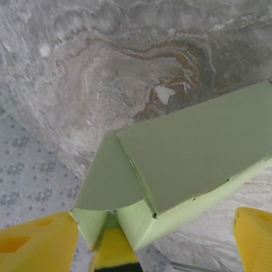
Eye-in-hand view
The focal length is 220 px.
To be aimed dead at the paper box at (209, 142), I should move in my camera view up.
To center on the paper box at (209, 142), the arm must translate right.
